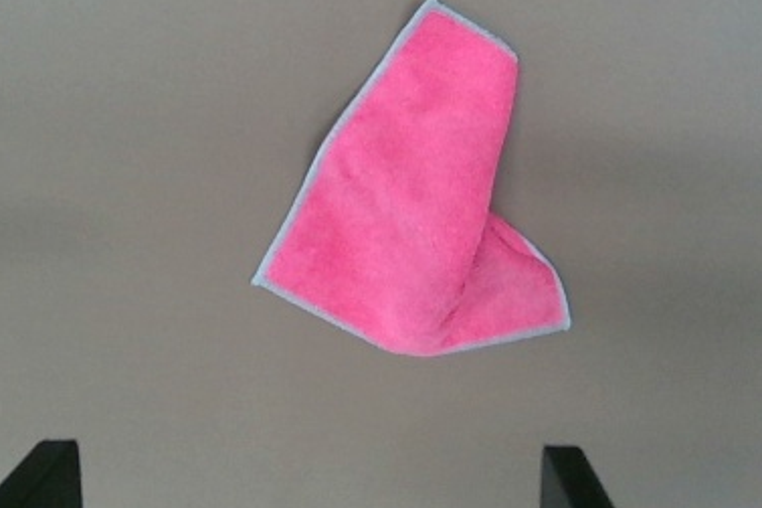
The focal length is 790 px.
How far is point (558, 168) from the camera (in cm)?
51.9
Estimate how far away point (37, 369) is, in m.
0.55
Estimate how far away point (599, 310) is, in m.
0.54
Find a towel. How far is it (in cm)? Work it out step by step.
Pixel: (391, 245)
Endpoints: (387, 349), (512, 101)
Size in the image = sqrt((512 - 387)**2 + (349 - 101)**2) = 278 px
True size ~ 18.7 cm
Depth = focal length * true size / size in the image = 790 * 18.7 / 278 = 53.1 cm
